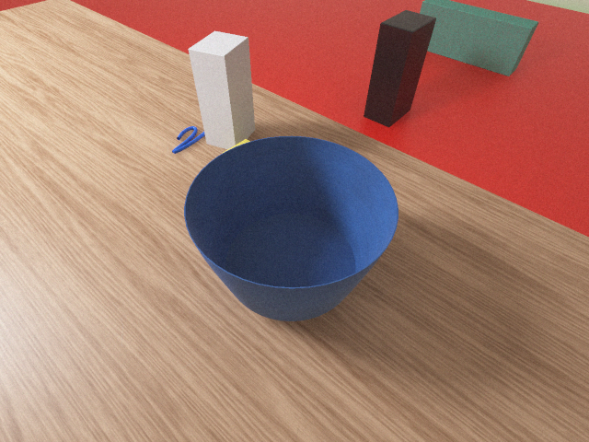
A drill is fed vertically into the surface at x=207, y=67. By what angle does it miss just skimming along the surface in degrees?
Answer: Approx. 0°
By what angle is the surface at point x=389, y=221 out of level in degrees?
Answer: Approx. 79°
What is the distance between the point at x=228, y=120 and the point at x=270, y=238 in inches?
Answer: Approx. 9.3in
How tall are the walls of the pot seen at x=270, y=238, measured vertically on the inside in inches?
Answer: Approx. 4.9in
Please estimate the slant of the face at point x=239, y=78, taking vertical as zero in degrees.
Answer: Approx. 0°
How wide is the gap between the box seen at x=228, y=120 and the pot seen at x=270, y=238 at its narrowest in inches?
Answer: Approx. 5.9in
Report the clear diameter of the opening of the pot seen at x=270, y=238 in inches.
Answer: Approx. 9.5in
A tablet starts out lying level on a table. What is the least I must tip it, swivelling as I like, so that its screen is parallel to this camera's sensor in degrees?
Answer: Approx. 42°
